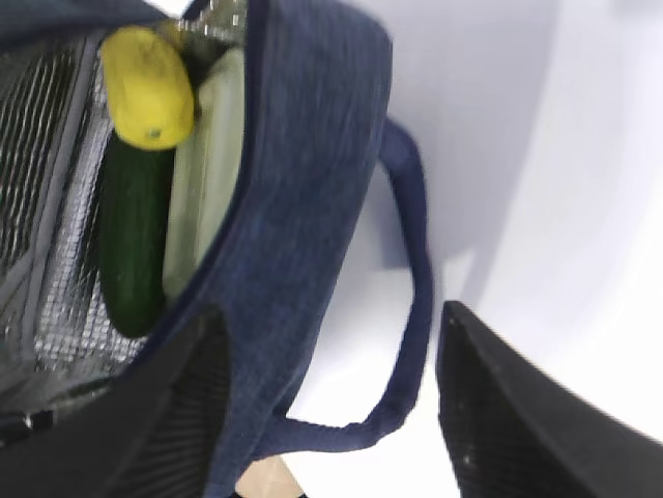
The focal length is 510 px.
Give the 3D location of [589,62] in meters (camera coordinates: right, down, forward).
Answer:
(0.091, -0.059, 0.182)

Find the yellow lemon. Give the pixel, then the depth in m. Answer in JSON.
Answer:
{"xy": [151, 89], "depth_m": 0.255}

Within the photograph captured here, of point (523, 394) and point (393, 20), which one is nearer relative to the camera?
point (523, 394)

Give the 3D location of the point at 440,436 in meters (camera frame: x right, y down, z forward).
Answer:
(0.051, 0.099, 0.245)

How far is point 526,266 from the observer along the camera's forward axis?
0.205 m

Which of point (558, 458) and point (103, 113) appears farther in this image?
point (103, 113)

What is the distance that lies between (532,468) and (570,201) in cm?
14.4

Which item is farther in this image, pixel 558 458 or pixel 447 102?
pixel 447 102

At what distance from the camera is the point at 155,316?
31.2 centimetres

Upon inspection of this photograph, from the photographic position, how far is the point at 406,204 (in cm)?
24.7

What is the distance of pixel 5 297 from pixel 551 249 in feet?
1.075

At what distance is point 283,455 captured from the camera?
0.347m

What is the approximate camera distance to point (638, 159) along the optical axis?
172mm

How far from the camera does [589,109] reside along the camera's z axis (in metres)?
0.183

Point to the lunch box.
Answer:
(206, 177)

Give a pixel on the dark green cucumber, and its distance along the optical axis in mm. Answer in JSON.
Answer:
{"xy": [133, 244], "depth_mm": 304}

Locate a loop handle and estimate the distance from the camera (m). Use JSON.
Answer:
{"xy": [414, 270], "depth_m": 0.247}

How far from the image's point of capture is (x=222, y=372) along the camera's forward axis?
111mm

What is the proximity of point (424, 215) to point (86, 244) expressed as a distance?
0.227 metres

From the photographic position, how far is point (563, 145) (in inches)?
7.52

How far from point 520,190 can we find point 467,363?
127 millimetres
